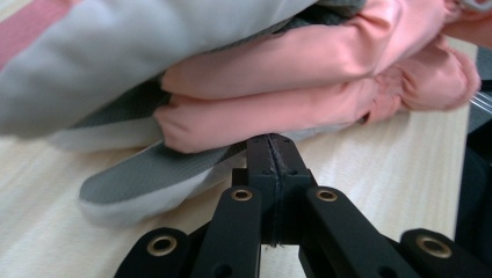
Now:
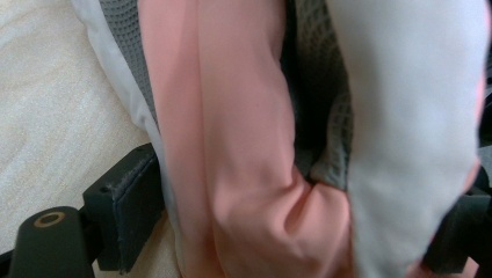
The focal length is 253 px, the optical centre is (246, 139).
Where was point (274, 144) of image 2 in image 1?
out of view
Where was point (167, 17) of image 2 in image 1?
out of view
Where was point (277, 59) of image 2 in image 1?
out of view
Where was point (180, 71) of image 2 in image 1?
out of view
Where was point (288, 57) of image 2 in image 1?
out of view
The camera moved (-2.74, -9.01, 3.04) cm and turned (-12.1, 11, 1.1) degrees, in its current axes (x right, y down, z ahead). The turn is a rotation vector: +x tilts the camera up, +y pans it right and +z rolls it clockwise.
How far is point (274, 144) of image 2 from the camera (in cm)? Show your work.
Match in image 1: out of view, so can't triangulate
Estimated depth ≈ 5.7 cm
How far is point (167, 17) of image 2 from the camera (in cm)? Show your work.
Match in image 1: out of view, so can't triangulate
Estimated depth ≈ 6.4 cm
